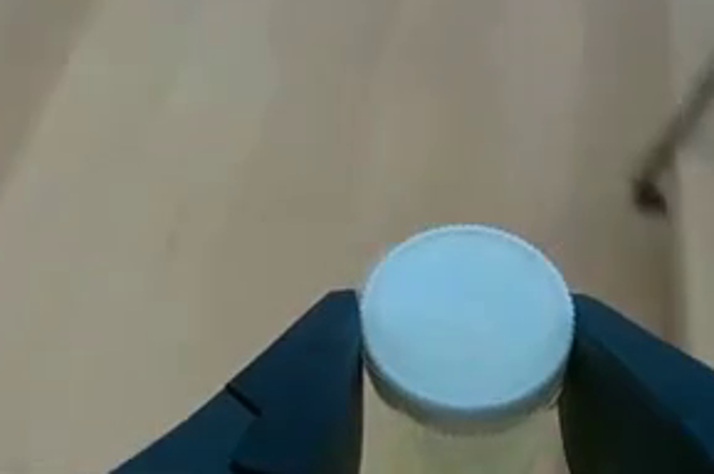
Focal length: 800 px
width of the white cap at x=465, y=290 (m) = 0.025
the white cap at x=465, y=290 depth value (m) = 0.100
